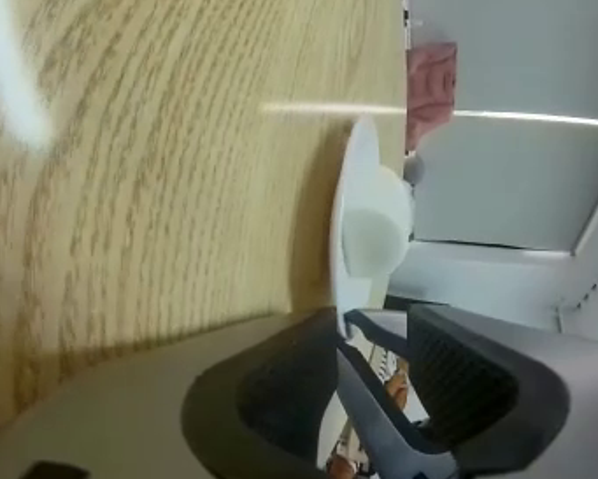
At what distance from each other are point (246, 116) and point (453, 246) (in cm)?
325.8

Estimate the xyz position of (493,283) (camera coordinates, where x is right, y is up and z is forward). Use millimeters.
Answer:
(2296, -648, 2694)

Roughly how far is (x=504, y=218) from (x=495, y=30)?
1.865 meters

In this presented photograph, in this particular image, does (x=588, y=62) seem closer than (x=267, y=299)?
No

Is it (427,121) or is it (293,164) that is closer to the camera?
(293,164)

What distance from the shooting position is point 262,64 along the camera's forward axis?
7.9cm

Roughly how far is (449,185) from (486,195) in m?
0.396

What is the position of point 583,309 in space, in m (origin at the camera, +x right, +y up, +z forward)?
(3.380, -1.131, 2.148)

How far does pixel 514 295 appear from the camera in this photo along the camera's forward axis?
2697 mm

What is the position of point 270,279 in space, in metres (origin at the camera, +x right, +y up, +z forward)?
(-0.011, -0.016, 0.112)

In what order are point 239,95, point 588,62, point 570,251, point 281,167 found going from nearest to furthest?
point 239,95, point 281,167, point 588,62, point 570,251

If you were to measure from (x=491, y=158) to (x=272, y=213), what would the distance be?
98.07 inches

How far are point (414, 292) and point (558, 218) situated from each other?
205.3 cm

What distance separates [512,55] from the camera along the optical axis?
1.160 meters

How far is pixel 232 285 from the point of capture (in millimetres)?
95

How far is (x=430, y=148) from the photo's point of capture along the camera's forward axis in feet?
6.760

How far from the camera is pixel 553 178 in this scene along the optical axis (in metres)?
1.627

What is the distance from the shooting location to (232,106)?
80mm

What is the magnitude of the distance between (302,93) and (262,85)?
3.0cm

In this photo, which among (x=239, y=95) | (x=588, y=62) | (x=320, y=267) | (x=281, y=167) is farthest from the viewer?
(x=588, y=62)

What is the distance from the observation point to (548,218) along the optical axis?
193.3 cm

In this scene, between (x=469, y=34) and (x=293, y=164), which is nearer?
(x=293, y=164)

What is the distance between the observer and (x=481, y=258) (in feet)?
8.437
